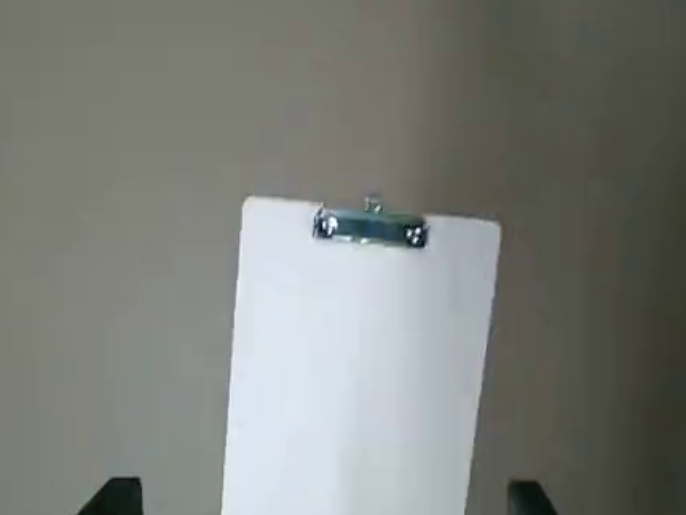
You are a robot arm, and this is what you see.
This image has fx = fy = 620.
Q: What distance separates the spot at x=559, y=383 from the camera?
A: 53.9 centimetres.
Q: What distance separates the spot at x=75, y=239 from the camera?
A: 53.8 centimetres.
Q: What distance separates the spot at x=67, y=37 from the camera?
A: 52.5 centimetres.
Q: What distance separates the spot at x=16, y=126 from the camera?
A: 53.1 centimetres.
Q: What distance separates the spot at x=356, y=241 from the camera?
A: 53.2 centimetres.
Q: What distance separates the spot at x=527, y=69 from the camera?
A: 51.8 centimetres.
